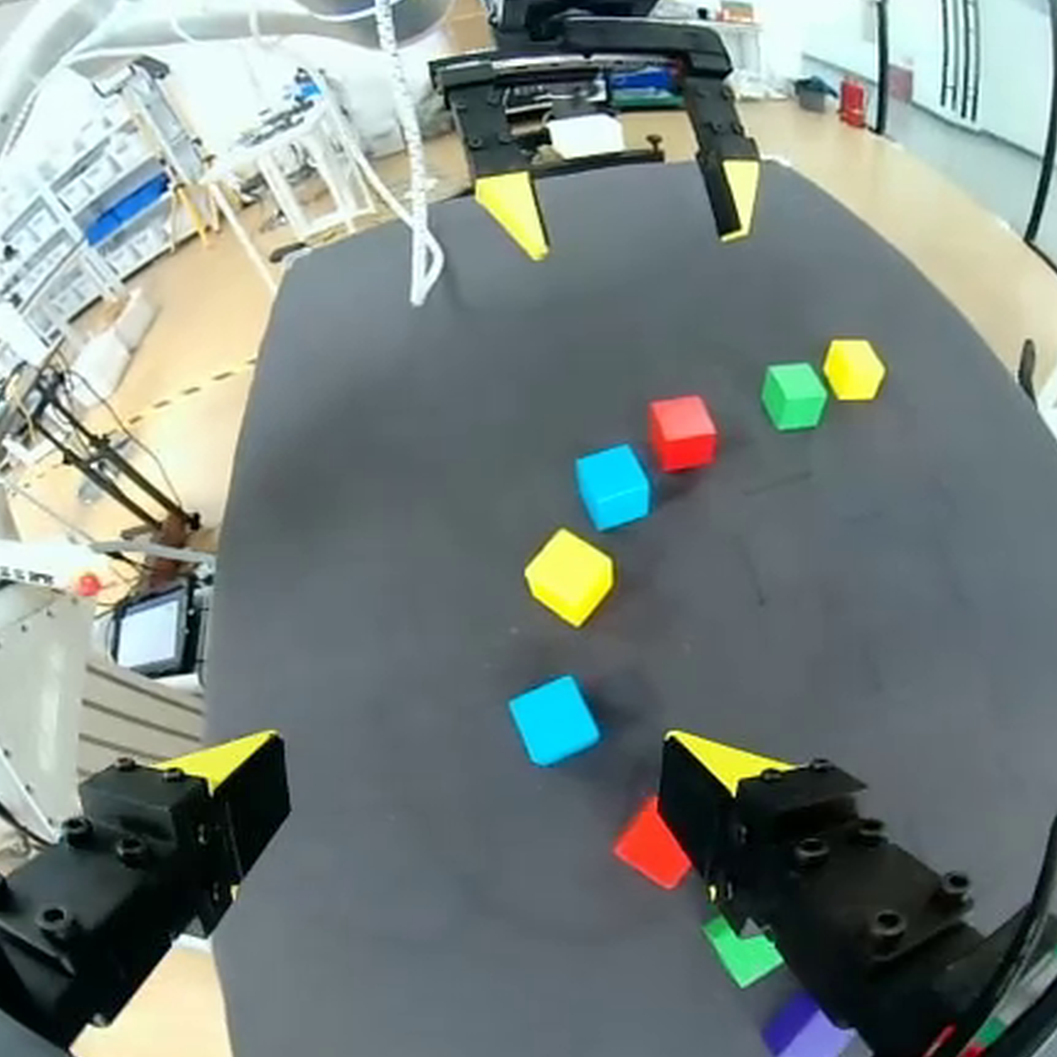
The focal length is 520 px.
If a loop walks image rows from top to bottom, which of the green cube at pixel column 795, row 391 or the yellow cube at pixel column 570, row 570 does it hit first?
the green cube
Which of the red cube at pixel column 680, row 423 or the gripped blue cube at pixel column 555, row 722 has the larger y coordinate if y increases downward in the image?
the gripped blue cube
Suppose a robot drags the green cube at pixel column 795, row 391 a little to the left. Relative to the image, is that toward the centre or away from the centre?
toward the centre
Counting items across the picture from one side, which side, left or right, should you count from for the gripped blue cube at pixel column 555, row 722 to be counted after the green cube at pixel column 795, row 391?
right
